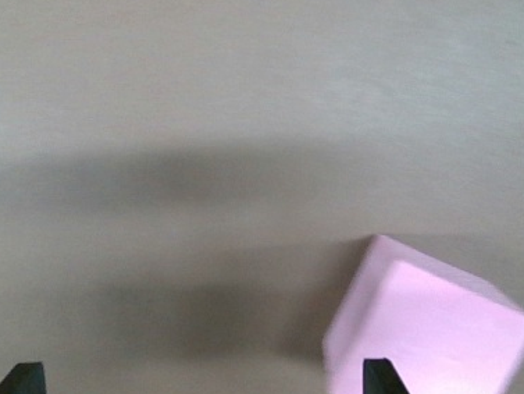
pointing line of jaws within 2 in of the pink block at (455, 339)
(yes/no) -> No
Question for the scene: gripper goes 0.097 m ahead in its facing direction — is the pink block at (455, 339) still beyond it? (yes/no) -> No
